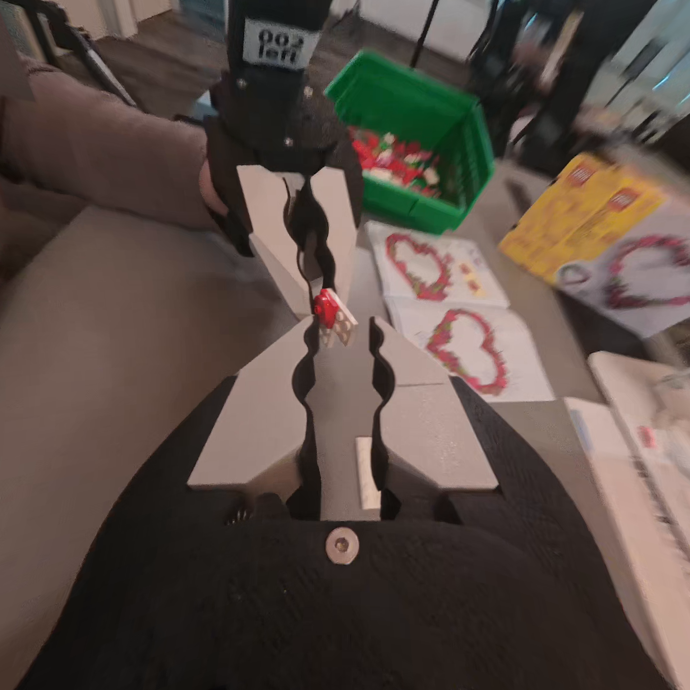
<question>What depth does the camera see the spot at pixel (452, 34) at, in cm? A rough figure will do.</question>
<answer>481cm</answer>
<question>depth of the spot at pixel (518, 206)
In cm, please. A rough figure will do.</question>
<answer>55cm</answer>
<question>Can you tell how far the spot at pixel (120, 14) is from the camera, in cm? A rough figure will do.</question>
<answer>212cm</answer>
